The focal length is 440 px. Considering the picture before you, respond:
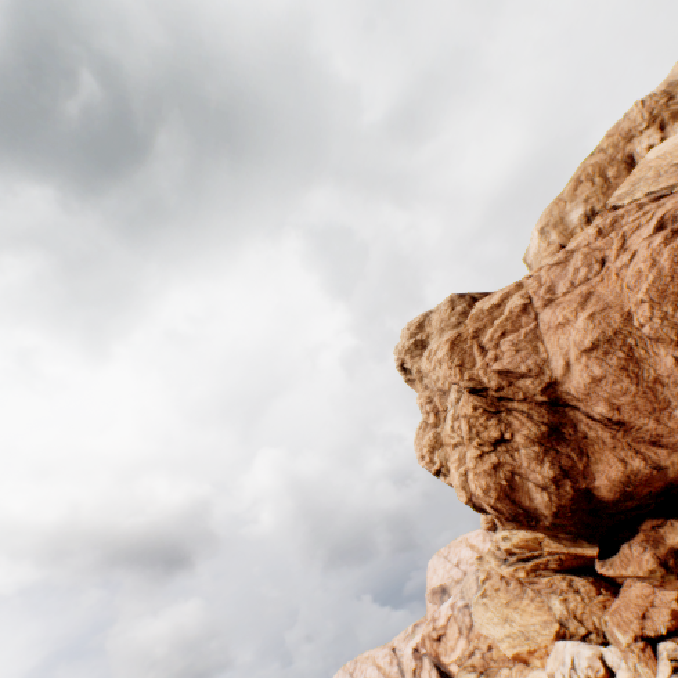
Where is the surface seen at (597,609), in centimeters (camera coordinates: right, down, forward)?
(3281, 3441, 5507)

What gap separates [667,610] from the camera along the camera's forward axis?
44810mm

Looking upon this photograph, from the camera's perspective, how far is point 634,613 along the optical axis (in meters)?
46.2

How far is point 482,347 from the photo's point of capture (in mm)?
23575

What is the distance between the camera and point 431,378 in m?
31.5

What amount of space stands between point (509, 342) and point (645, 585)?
148 ft

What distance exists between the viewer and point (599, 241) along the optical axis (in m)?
21.4

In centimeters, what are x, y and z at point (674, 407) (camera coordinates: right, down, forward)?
(1278, 274, 1751)

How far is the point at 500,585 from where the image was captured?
2662 inches

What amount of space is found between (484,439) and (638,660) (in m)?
39.9

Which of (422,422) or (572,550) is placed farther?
(572,550)

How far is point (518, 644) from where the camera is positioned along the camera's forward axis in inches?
2513

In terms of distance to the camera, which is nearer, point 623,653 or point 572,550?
point 623,653

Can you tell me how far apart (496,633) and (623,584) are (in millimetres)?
24589

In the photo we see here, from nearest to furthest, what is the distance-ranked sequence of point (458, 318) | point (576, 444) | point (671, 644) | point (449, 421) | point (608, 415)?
1. point (608, 415)
2. point (576, 444)
3. point (449, 421)
4. point (458, 318)
5. point (671, 644)

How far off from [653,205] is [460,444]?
1448 cm

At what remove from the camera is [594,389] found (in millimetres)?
19345

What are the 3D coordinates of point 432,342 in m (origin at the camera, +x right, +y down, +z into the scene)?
(7.85, 0.55, 37.26)

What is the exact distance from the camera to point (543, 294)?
22993 mm

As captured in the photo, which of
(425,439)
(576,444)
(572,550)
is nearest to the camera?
(576,444)

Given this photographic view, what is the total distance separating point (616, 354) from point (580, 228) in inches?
646

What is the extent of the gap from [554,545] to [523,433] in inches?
1765

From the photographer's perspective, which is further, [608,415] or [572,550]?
[572,550]
